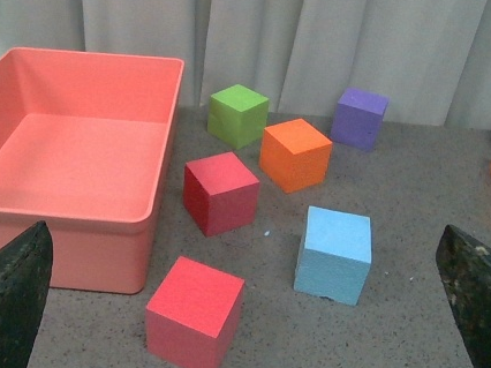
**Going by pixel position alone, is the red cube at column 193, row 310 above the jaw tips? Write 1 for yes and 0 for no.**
0

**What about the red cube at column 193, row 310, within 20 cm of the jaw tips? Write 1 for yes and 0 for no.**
0

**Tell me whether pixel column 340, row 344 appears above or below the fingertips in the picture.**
below

